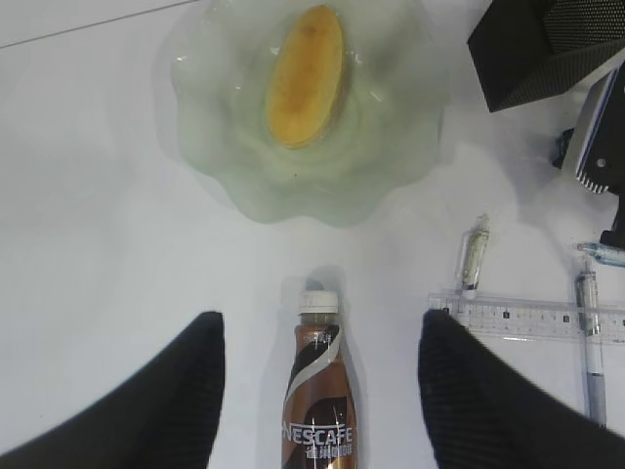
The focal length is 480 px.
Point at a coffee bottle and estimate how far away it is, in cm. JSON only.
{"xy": [319, 435], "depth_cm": 34.2}
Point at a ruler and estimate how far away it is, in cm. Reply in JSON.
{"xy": [520, 319], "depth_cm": 40.8}
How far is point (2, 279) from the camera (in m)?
0.412
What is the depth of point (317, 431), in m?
0.343
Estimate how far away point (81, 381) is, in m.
0.400
